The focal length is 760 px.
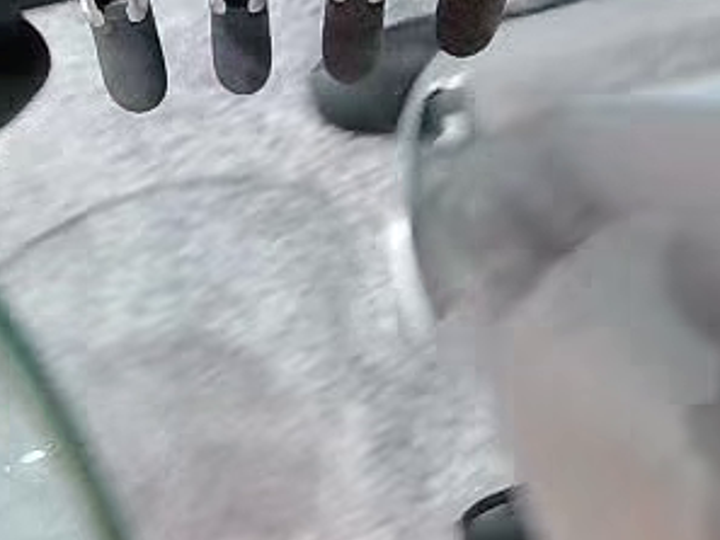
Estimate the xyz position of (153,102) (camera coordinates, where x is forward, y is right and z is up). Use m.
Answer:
(0.164, -0.045, 0.037)

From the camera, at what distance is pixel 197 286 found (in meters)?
0.609

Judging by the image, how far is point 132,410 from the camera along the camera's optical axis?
648 millimetres

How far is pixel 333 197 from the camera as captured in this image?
585 mm

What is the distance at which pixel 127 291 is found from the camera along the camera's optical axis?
0.613 meters

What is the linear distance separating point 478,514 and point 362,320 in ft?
0.604

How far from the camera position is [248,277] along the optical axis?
0.604m

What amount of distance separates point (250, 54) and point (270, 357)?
18.98 inches

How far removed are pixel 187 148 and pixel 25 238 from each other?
16.0 cm

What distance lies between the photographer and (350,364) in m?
0.622

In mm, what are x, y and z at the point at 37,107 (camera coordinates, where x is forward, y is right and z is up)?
(571, -250, 127)

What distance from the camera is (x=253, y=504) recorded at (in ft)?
2.188

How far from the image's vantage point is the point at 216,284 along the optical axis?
60.8 cm

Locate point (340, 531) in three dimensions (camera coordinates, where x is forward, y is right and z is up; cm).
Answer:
(66.8, -1.8, -22.4)

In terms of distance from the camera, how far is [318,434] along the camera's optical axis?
2.104ft
